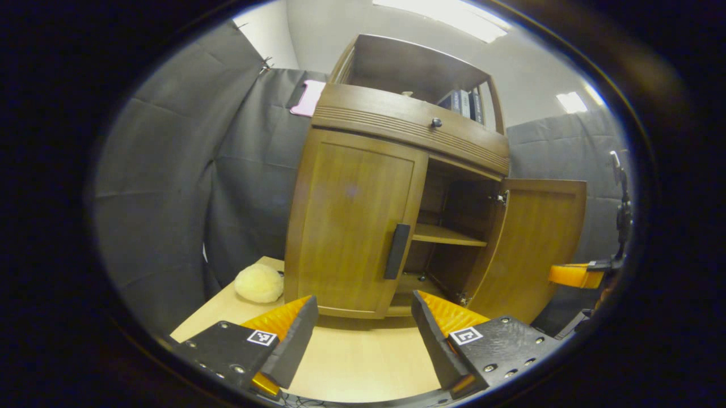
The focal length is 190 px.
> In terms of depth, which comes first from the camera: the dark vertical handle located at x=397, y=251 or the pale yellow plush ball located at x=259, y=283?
the dark vertical handle
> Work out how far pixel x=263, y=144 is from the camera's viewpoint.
80.9 centimeters
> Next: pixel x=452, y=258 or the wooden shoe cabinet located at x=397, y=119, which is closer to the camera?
the wooden shoe cabinet located at x=397, y=119
